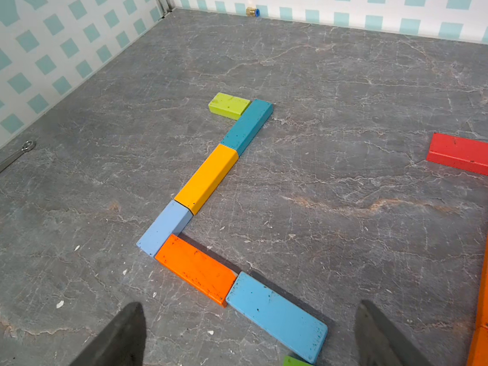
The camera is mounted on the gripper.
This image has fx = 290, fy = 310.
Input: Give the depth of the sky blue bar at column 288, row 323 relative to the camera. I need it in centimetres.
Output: 24.0 centimetres
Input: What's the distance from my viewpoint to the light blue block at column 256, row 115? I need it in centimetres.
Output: 40.0 centimetres
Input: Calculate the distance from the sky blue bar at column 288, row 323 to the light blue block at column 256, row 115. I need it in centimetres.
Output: 24.6 centimetres
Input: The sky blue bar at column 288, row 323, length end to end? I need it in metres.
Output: 0.086 metres
